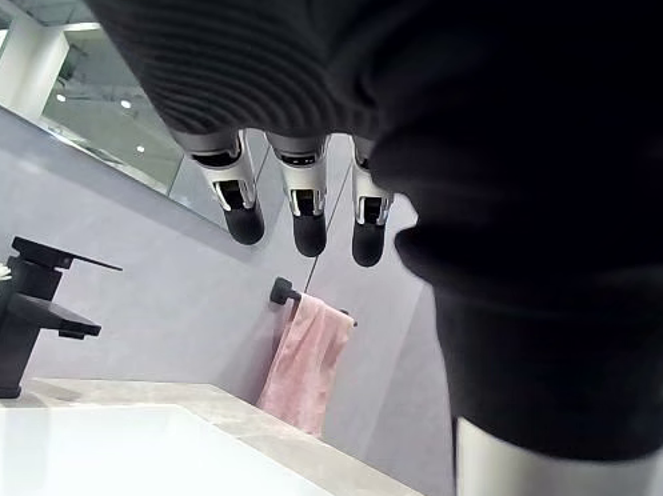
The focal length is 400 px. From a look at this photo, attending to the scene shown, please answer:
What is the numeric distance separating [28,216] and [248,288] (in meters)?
0.421

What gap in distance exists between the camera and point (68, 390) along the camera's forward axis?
53.4 cm

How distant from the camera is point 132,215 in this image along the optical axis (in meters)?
0.623

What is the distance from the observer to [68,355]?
562 millimetres

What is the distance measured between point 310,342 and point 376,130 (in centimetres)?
88.1

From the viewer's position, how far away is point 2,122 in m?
0.475

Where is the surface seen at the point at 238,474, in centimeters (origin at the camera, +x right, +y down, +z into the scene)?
(-11.7, 28.2, 47.8)

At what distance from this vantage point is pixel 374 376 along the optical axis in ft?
4.833

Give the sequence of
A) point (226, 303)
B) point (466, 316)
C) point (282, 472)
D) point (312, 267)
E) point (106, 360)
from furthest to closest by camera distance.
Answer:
point (312, 267)
point (226, 303)
point (106, 360)
point (282, 472)
point (466, 316)

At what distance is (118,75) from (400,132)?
633 millimetres

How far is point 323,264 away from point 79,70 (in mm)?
630

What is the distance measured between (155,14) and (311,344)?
2.941 feet

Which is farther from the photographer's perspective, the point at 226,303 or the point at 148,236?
the point at 226,303

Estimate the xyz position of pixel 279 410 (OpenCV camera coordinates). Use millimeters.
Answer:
(-118, 366, 873)

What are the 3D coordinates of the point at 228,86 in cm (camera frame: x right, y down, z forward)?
(-1.8, -2.9, 7.7)

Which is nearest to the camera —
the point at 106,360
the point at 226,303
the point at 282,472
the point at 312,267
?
the point at 282,472

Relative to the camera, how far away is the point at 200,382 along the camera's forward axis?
2.568 feet

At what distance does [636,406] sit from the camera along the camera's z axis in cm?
4.4

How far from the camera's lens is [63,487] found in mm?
398

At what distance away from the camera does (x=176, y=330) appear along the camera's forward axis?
2.354 feet

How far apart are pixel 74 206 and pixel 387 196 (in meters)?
0.543

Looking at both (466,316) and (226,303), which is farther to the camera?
(226,303)
